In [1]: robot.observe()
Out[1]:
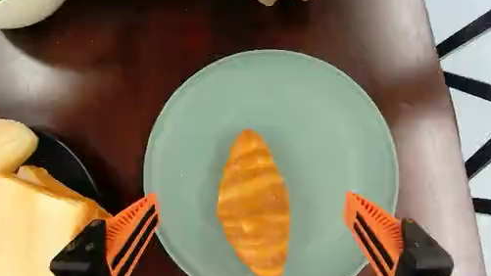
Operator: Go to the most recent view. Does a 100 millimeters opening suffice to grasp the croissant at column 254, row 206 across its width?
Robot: yep
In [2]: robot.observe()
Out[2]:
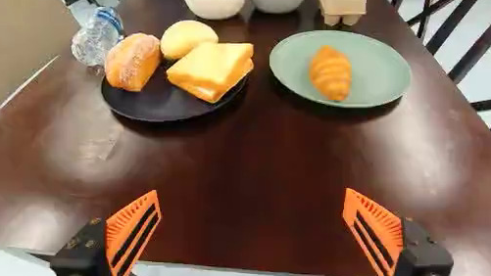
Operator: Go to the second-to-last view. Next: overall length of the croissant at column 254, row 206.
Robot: 131 millimeters
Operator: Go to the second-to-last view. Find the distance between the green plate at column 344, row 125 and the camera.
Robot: 249 millimeters
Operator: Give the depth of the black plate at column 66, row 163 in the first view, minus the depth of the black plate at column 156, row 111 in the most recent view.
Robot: -120 millimeters
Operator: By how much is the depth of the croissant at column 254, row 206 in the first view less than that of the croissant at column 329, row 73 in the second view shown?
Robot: 179 millimeters
